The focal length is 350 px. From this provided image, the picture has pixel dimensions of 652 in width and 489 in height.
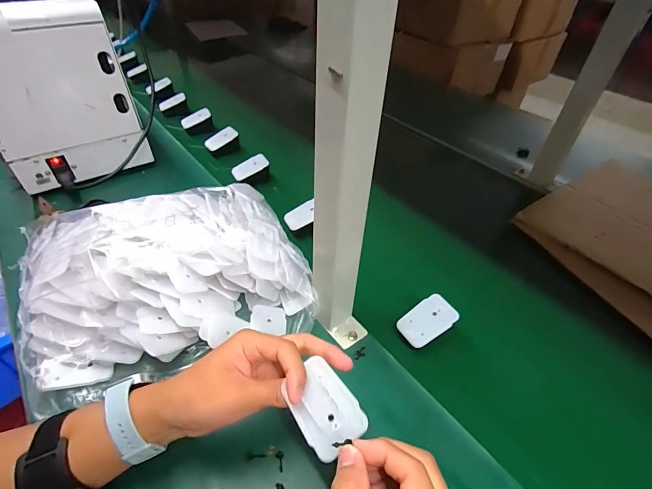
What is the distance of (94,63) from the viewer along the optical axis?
0.556 m

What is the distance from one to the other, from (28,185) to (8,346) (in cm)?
26.9

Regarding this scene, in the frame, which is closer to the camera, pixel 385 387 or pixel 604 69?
pixel 385 387

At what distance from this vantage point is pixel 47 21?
50.1cm

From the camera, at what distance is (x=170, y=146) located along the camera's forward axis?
0.722 metres

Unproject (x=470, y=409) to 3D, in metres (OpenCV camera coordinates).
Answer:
(0.241, 0.275, 0.585)

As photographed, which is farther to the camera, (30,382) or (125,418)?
(30,382)

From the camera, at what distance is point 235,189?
52.3 centimetres

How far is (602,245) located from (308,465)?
551 mm

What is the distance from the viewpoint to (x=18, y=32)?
491 mm

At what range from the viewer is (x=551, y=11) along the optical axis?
4.875 ft

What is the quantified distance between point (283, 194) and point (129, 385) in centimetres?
42.3

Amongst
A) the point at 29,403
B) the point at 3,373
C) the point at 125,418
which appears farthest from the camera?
the point at 3,373

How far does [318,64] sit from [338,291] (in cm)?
25.5

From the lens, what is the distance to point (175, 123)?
0.903 metres

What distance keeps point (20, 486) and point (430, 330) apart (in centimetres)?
39.5

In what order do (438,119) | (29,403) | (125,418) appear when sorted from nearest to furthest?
(125,418), (29,403), (438,119)

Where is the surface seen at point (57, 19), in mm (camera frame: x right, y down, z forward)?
(-383, -321, 503)

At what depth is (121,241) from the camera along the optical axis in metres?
0.413

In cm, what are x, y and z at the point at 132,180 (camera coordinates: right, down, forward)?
(-37.3, -12.4, 67.9)

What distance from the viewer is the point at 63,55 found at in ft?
1.741

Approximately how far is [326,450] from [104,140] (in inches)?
24.85

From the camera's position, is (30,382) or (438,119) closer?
(30,382)
